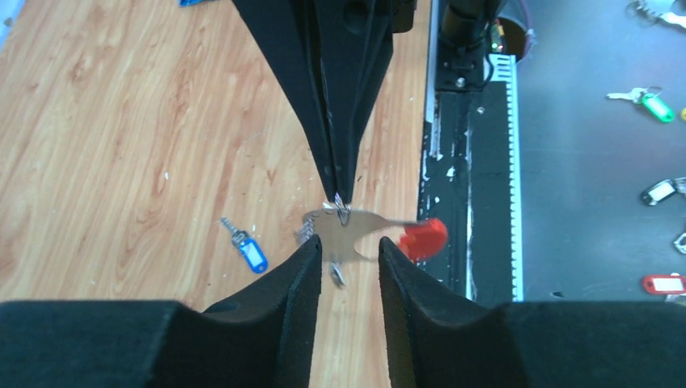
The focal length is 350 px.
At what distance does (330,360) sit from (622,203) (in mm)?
422

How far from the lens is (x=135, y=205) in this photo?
480 mm

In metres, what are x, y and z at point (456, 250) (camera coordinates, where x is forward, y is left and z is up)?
(0.440, -0.135, -0.067)

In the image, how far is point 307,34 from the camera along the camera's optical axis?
111 mm

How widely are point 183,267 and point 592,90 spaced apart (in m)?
0.623

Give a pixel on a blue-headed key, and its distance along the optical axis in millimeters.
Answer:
(249, 250), 449 millimeters

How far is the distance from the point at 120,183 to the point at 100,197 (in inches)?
1.30

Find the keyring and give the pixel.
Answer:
[356,229]

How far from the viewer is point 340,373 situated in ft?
1.323

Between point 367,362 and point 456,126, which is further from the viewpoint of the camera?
point 456,126

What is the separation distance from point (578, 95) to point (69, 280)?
746 mm

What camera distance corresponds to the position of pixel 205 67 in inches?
21.52

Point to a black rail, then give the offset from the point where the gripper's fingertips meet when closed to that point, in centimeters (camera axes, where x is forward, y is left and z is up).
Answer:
(485, 202), offset (30.7, -17.9, 1.2)

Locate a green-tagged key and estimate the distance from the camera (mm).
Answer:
(657, 107), 480 mm

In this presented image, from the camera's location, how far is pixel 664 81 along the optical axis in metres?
0.500

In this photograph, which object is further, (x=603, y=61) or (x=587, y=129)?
(x=603, y=61)

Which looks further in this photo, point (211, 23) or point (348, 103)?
point (211, 23)

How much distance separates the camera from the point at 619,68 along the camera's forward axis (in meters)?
0.511

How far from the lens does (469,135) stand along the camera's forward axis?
0.485 meters

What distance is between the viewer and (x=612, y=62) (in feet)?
1.689

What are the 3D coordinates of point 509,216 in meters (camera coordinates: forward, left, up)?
(0.449, -0.206, -0.024)
